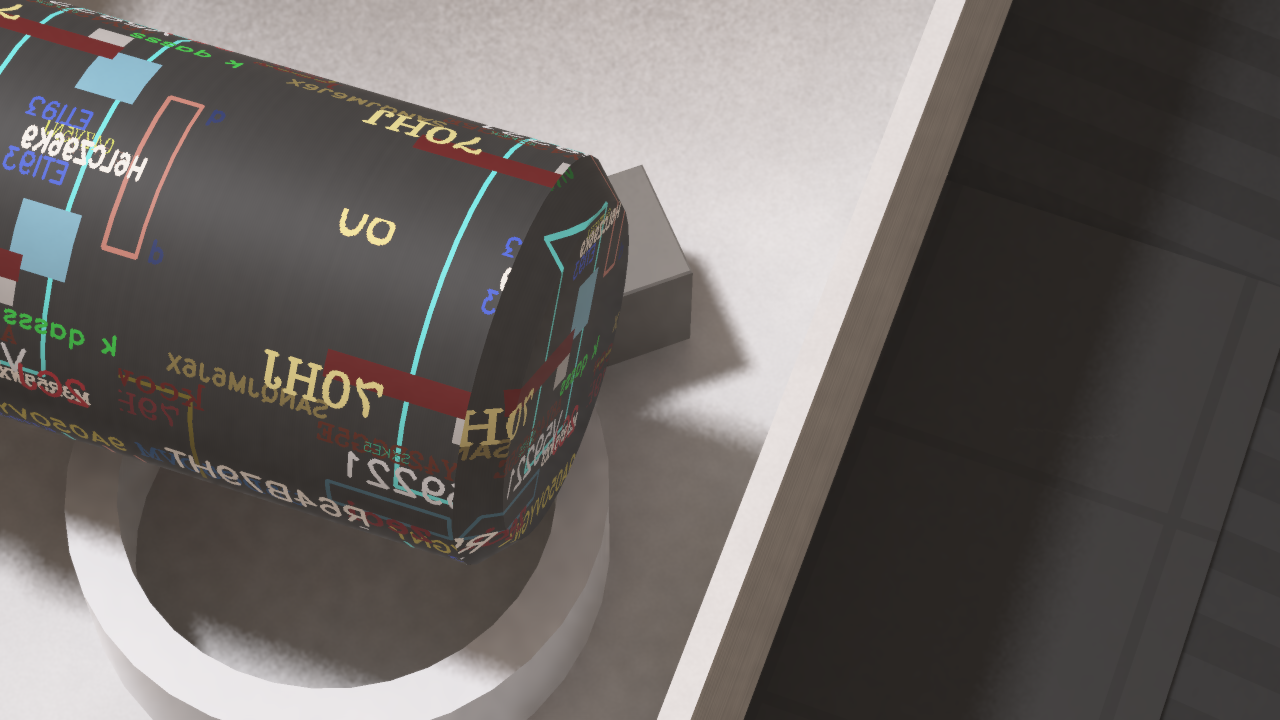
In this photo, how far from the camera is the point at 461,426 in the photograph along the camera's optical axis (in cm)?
48.2

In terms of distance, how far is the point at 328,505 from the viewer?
19.81 inches

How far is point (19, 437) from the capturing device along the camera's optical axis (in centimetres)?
57.5

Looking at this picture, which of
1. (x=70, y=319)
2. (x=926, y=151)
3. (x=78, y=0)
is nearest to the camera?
(x=70, y=319)

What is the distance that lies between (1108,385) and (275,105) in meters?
0.173

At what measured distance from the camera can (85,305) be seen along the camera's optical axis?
494 mm

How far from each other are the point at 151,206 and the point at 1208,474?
20.4 cm

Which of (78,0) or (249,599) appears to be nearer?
(249,599)

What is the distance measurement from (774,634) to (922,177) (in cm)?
8.5

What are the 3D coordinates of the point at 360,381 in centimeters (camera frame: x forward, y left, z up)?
(48.4, 4.3, -0.3)

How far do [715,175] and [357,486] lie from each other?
13.5cm

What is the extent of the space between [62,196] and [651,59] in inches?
6.17

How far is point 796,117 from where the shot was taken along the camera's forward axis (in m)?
0.609

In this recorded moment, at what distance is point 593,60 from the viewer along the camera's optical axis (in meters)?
0.616

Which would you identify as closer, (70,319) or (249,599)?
(70,319)

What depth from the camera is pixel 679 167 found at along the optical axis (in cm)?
60.4

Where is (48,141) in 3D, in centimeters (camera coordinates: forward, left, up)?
(49.6, 9.3, 3.4)

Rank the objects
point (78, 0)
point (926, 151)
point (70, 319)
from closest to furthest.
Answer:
point (70, 319), point (926, 151), point (78, 0)

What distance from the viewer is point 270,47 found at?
61.7 cm

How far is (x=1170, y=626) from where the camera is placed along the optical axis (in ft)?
1.844

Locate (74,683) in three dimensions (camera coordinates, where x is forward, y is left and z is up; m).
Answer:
(0.552, 0.099, -0.057)

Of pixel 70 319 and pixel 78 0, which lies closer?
pixel 70 319

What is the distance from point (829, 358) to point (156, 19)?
183 mm
